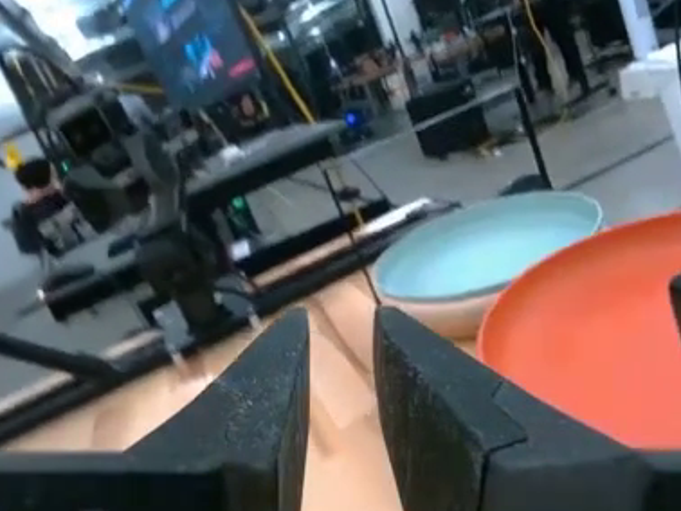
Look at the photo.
In which lateral direction, left or right, does the orange plate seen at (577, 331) sit relative to the gripper?
A. left
B. right
Answer: B
In the direction the gripper is pointing, how far off is the orange plate?
A. 11.8 centimeters
B. 7.0 centimeters
C. 19.8 centimeters
D. 33.3 centimeters
Answer: C
From what the wrist cam shows, up or down to be dead-on the orange plate?
A. down
B. up
Answer: A
